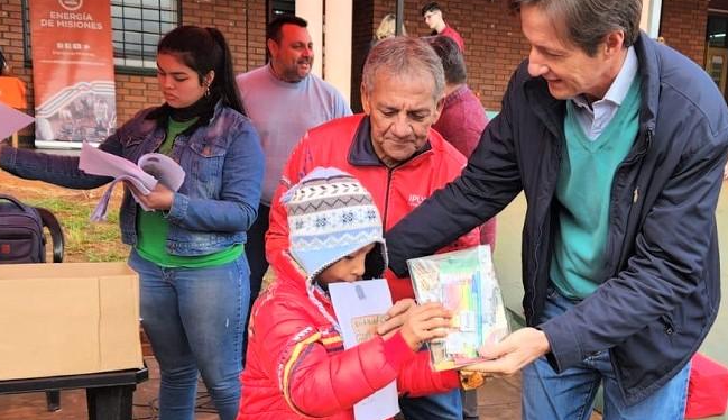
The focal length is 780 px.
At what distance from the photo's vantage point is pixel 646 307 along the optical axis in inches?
63.8

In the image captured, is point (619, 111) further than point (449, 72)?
No

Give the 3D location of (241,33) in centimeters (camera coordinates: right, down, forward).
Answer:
(-174, -253, 1144)

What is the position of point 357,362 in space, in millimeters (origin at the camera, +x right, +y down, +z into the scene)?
(-13, 309, 1565)

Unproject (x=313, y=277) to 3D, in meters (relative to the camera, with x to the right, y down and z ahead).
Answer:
(-0.11, 0.15, 1.70)

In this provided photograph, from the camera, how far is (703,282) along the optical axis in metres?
1.72

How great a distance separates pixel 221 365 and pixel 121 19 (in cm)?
937

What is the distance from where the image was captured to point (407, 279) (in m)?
2.15

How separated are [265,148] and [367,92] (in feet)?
5.50

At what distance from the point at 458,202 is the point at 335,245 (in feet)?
1.60

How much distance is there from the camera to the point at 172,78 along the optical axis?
9.00 ft

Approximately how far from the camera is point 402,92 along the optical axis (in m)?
2.13

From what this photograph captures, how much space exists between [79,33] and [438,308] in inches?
382

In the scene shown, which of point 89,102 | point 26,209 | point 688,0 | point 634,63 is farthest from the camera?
point 688,0

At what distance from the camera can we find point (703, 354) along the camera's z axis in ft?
13.8

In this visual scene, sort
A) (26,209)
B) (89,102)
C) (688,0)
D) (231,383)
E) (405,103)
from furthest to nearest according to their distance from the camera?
(688,0), (89,102), (26,209), (231,383), (405,103)

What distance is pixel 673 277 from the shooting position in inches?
64.1

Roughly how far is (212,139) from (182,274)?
1.58 feet

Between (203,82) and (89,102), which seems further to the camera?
(89,102)

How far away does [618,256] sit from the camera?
1717mm

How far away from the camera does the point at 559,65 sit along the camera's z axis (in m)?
1.61

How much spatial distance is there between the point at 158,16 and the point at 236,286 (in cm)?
930

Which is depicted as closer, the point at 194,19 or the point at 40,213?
the point at 40,213
